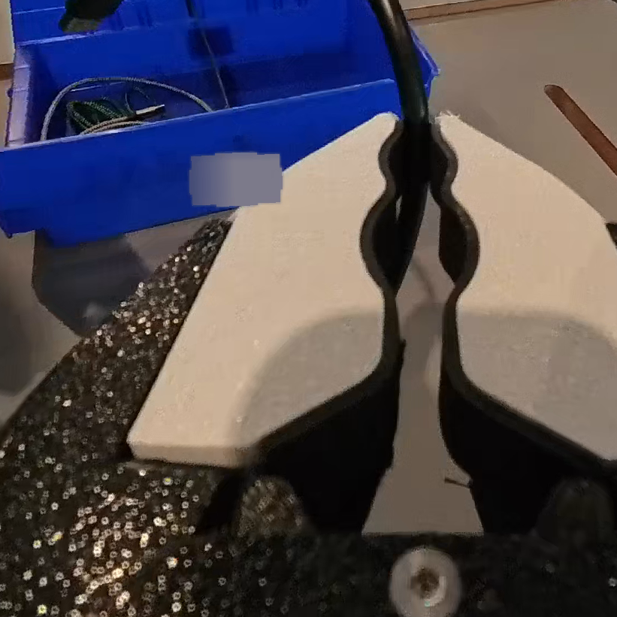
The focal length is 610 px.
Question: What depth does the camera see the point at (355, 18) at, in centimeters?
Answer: About 52 cm

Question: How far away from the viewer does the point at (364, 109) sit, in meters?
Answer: About 0.40 m

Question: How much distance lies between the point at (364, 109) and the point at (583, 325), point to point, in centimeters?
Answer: About 35 cm

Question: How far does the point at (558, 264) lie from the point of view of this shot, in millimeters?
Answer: About 84 mm

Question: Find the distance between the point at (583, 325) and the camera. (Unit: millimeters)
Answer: About 76 mm

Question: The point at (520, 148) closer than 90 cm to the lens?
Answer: Yep

